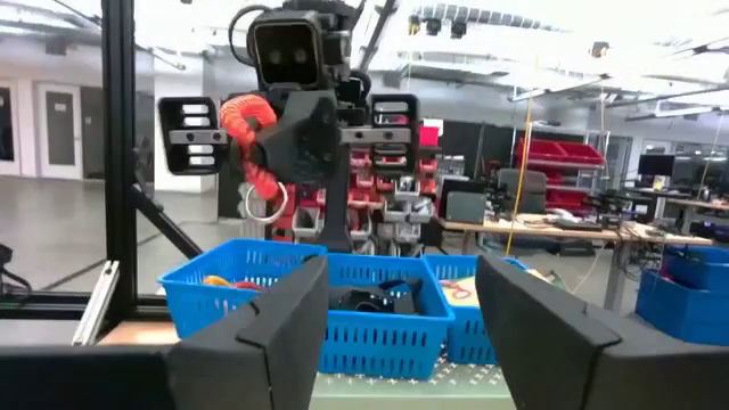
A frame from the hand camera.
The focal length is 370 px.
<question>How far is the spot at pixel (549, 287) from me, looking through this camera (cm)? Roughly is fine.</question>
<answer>about 8 cm</answer>
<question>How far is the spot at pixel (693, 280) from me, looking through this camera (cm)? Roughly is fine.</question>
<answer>about 241 cm</answer>
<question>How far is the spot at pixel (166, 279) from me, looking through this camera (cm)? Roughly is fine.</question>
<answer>about 29 cm</answer>
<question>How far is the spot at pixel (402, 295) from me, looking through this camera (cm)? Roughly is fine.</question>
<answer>about 35 cm</answer>
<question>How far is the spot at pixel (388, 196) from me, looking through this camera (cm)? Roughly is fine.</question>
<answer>about 224 cm</answer>
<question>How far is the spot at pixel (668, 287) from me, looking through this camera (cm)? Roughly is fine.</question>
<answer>about 249 cm</answer>
